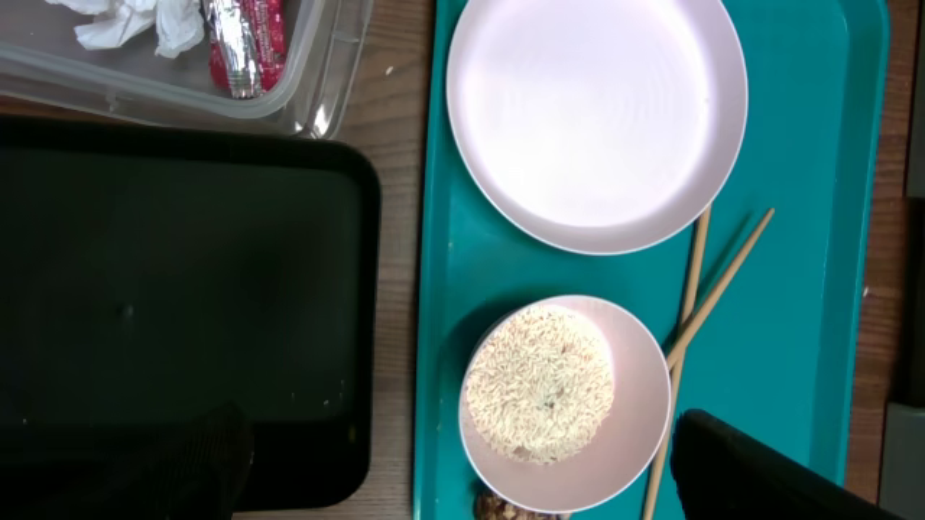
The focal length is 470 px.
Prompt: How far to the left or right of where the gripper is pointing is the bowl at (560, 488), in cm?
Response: 5.5 cm to the right

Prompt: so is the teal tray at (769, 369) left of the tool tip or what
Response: No

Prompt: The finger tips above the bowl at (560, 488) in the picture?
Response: Yes

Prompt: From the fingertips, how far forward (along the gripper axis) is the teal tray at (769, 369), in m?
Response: 0.190 m

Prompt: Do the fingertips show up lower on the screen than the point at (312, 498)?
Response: No

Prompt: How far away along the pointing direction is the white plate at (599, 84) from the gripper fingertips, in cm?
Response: 23.4 cm

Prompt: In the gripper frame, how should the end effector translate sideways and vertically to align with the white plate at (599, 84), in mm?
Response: 83 mm to the right, 43 mm up

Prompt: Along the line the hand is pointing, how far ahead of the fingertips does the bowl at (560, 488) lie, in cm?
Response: 11.2 cm

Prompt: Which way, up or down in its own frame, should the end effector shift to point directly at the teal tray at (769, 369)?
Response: Down

